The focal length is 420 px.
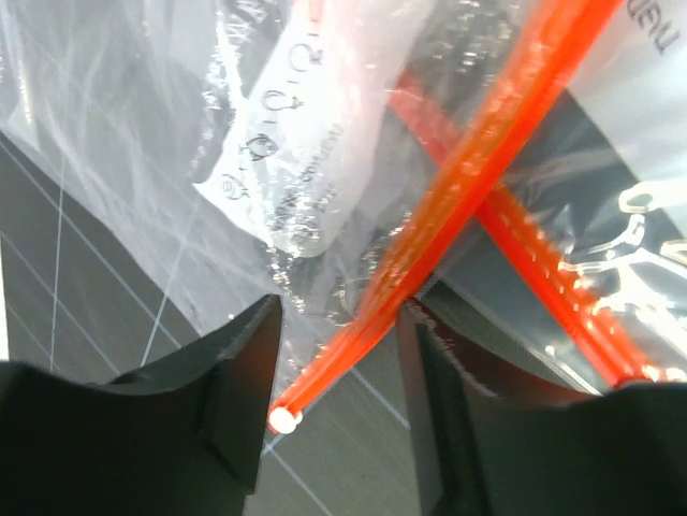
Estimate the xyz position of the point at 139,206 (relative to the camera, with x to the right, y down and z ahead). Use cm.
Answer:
(-11.7, -2.9, 23.8)

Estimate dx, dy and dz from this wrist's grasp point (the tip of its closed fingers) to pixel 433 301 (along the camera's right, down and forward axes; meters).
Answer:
(0.035, -0.002, 0.006)

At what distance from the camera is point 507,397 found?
0.071 m

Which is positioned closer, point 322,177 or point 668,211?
point 668,211

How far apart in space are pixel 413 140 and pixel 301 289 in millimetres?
82

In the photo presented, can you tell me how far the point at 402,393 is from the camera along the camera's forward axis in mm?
181

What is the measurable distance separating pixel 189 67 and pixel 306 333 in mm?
126

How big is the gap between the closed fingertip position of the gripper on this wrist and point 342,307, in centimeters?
2.3

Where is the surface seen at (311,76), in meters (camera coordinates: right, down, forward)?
(-0.011, -0.061, 0.142)

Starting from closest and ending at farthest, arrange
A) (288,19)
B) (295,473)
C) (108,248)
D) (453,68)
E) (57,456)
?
(57,456) < (453,68) < (288,19) < (295,473) < (108,248)

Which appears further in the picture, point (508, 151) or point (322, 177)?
point (322, 177)

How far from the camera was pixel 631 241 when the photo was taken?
11.1 cm

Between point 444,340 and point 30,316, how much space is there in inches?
17.80

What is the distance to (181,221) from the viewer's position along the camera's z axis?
21.9 centimetres

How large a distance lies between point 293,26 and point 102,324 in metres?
0.281

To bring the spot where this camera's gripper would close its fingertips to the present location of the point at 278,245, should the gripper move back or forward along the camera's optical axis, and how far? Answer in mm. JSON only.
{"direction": "forward", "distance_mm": 30}

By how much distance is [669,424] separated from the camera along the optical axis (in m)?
0.033

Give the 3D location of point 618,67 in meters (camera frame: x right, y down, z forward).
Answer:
(0.066, -0.046, 0.100)

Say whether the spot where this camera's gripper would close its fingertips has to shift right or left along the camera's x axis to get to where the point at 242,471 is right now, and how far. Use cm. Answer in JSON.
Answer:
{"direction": "left", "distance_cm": 2.1}

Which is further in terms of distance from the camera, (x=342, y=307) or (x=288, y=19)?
(x=342, y=307)

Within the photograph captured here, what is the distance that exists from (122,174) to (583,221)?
228 millimetres

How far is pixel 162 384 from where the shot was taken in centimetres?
6.9

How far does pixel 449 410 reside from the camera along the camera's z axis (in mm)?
78

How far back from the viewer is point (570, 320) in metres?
0.123

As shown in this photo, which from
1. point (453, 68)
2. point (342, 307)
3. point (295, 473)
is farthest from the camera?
point (295, 473)

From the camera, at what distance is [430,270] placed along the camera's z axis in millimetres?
142

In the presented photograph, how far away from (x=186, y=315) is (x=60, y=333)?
0.212 meters
